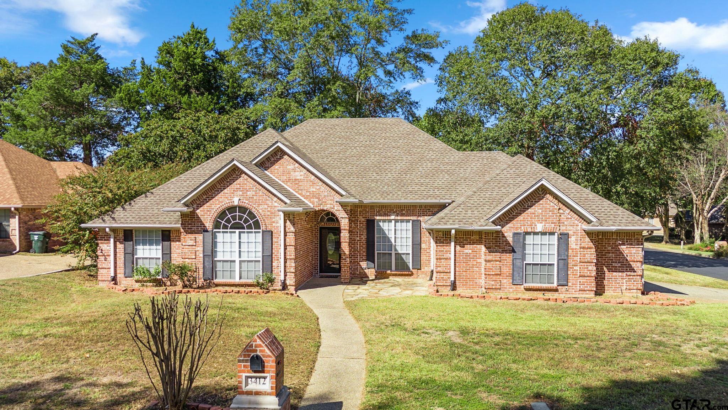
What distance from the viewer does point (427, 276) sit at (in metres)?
18.2

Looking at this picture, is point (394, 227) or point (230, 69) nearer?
point (394, 227)

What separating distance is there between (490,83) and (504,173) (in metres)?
10.5

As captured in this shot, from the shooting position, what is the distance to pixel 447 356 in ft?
28.7

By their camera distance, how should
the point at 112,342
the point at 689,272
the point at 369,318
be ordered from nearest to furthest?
the point at 112,342 → the point at 369,318 → the point at 689,272

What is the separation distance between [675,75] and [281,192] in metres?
25.0

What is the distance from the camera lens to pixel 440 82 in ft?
104

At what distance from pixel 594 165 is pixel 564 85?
16.5 feet

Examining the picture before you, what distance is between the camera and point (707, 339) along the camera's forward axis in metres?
10.2

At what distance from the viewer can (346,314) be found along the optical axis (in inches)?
491

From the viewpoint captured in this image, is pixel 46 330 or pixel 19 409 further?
pixel 46 330

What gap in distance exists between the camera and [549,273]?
49.3ft

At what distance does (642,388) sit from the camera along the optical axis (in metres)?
7.18

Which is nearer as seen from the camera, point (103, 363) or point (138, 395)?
point (138, 395)

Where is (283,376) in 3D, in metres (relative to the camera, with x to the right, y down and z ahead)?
(-1.38, 2.94, 7.18)

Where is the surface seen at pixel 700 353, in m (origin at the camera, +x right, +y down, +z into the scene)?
(7.33, 3.24, 9.12)

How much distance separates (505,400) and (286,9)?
112ft

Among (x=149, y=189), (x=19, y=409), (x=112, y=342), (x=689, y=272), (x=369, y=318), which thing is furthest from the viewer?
(x=689, y=272)

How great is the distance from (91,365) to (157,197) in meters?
10.7

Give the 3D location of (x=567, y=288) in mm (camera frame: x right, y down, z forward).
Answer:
(7266, 2958, 14898)

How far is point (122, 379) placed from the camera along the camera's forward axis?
739 cm

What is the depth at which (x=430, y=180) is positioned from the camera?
1931 centimetres

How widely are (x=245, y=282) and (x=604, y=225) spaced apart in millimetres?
12982
